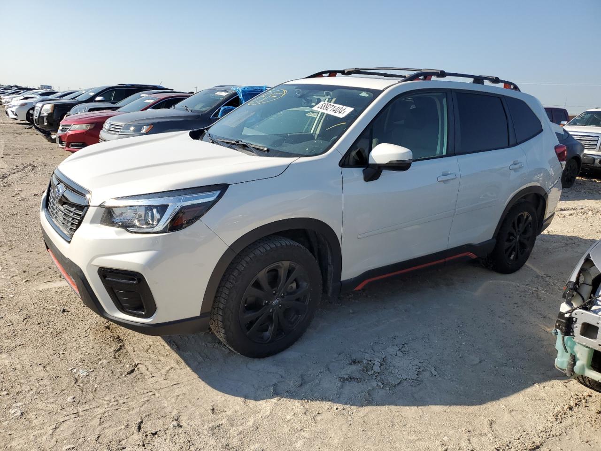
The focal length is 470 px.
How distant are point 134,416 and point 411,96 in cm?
297

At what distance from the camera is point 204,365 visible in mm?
3111

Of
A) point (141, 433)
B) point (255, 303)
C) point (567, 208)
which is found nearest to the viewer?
point (141, 433)

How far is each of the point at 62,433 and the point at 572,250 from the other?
5.84 meters

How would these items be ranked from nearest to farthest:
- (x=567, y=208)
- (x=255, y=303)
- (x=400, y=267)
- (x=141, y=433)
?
(x=141, y=433) < (x=255, y=303) < (x=400, y=267) < (x=567, y=208)

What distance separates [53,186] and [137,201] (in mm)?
1113

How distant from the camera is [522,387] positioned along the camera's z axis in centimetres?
312

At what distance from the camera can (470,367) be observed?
10.8ft

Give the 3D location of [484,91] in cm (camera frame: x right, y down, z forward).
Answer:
(169, -123, 435)

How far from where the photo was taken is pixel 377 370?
317 cm

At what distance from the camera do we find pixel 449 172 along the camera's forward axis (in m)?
3.82

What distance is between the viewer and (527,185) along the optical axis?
15.0 feet

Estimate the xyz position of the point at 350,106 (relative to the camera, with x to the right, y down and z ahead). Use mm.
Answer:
(371, -888, 3553)

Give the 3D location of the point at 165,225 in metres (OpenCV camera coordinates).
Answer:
(-0.73, 0.00, 2.59)

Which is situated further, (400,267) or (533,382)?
(400,267)

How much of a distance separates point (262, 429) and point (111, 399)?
899mm

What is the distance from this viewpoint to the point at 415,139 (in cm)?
373

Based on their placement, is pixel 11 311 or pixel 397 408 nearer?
pixel 397 408

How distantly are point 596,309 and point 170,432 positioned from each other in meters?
2.37

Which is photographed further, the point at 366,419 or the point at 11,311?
the point at 11,311

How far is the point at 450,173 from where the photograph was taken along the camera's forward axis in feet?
12.6

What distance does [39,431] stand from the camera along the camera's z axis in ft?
8.03

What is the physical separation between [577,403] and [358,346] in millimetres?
1421
